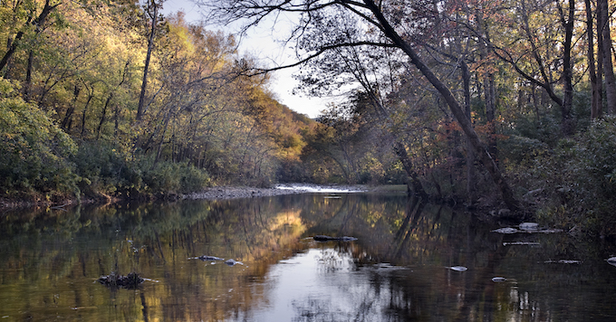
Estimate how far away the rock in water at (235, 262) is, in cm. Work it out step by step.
Opposite edges: (224, 262), (242, 262)
True size ≈ 29.8 cm
Apparent size = 242 - 224 = 18 px
Focal length ≈ 450 px
Distance from the camera = focal length × true size / apparent size = 450 × 29.8 / 18 = 745.0 cm
